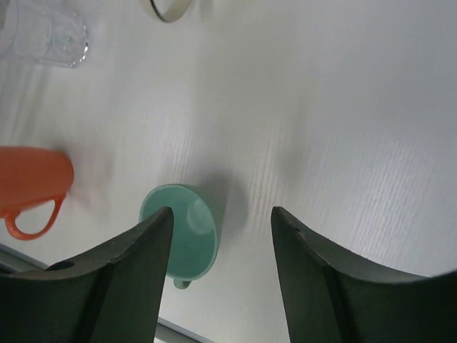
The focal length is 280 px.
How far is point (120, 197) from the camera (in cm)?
35.5
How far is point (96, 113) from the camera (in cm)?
34.7
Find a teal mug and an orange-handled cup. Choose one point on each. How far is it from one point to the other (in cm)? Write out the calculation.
Teal mug: at (197, 216), depth: about 31.6 cm
Orange-handled cup: at (36, 175), depth: about 32.0 cm
Offset across the image: about 19.3 cm
Depth offset = 32.0 - 31.6 = 0.4 cm
Distance = sqrt(offset across the image^2 + depth offset^2) = sqrt(19.3^2 + 0.4^2) = 19.3 cm
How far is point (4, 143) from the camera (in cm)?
41.1
